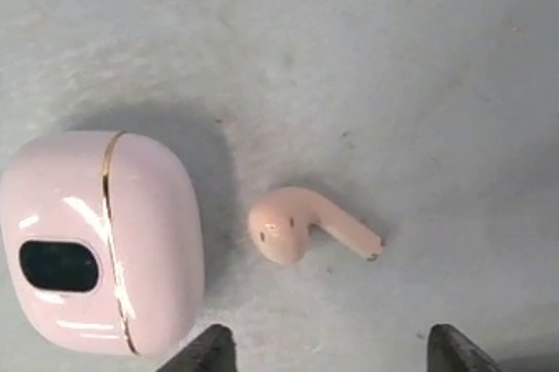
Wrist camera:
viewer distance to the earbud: 166 mm
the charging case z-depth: 149 mm
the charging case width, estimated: 44 mm
